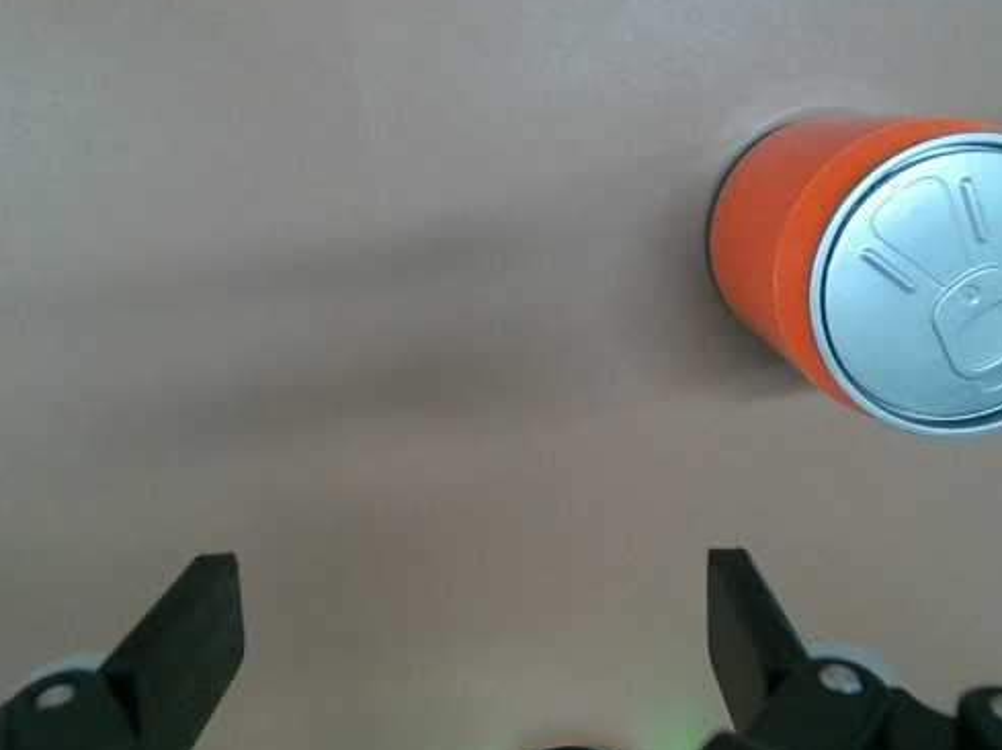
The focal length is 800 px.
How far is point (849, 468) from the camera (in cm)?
65.2
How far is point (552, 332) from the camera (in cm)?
63.2
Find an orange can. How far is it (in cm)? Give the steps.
Position in the image: (929, 261)
Edge pixels: (857, 408), (969, 119)
Apparent size = √((969 - 857)² + (408 - 119)²) = 310 px
Physical size ≈ 16.2 cm
Distance = focal length · physical size / apparent size = 800 · 16.2 / 310 = 41.8 cm
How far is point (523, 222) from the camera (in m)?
0.61
